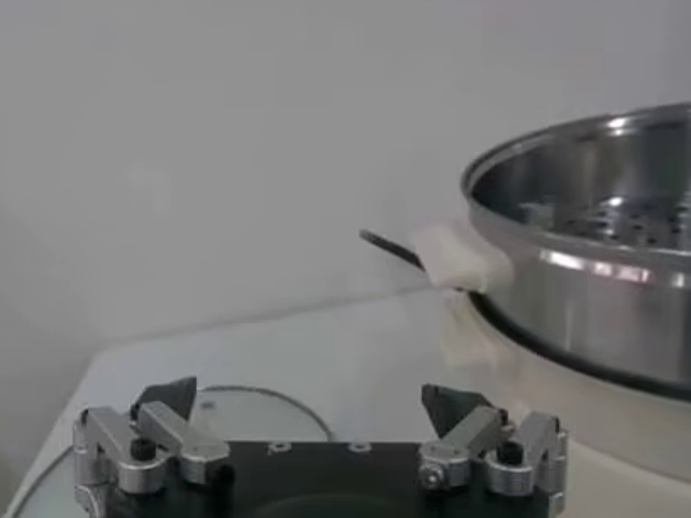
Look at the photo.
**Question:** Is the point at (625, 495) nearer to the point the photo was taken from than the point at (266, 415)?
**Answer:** yes

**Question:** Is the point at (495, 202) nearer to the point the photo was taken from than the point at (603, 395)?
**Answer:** no

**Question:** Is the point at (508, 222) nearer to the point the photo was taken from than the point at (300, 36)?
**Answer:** yes

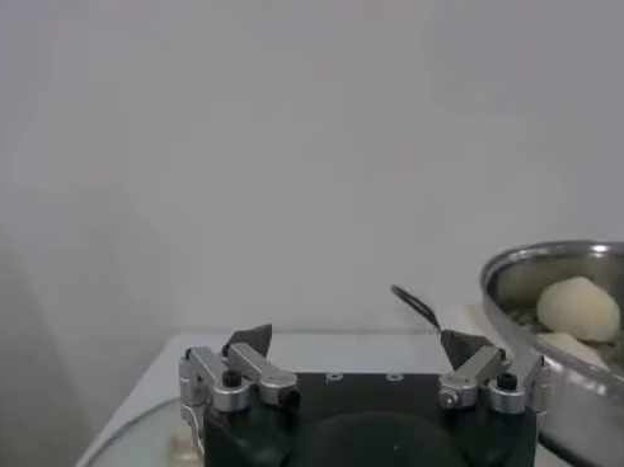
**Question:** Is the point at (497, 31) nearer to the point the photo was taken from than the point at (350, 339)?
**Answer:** yes

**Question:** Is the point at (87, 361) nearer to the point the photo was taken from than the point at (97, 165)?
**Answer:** no

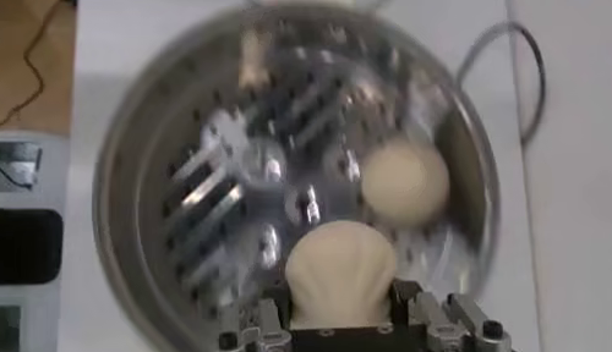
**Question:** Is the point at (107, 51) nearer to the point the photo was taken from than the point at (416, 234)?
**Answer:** no

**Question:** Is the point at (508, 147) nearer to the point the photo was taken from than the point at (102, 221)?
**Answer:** no

